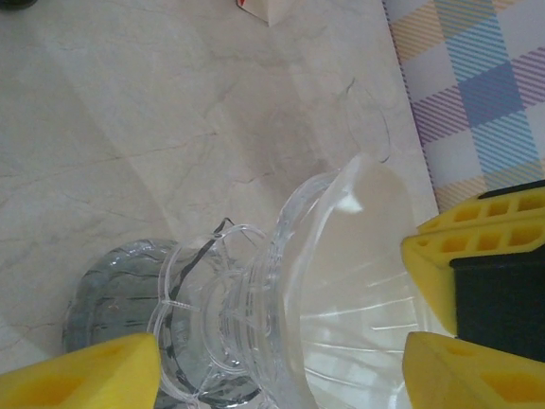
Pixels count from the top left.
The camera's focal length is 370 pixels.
Taking point column 466, row 340 as the closer one, how much farther is point column 69, row 225? Reply in plain English. -> Point column 69, row 225 is farther by 9.7 centimeters.
Quick one: point column 194, row 368 or point column 251, row 90, which is farther out from the camera? Reply in plain English. -> That's point column 251, row 90.
Assess if point column 413, row 301 is at a larger distance from the camera than point column 70, row 104. Write 1 for yes and 0 for no. -> 0
How far is point column 68, row 178 from where the picture was taken? Reply in plain English. -> 23.7 centimeters, roughly.
How far off is point column 68, row 178 from point column 69, row 225? Reply in plain English. -> About 3.1 centimeters, straight-line.
How far is point column 251, row 90 to point column 194, row 368? Reply in plain English. -> Roughly 29.2 centimeters.
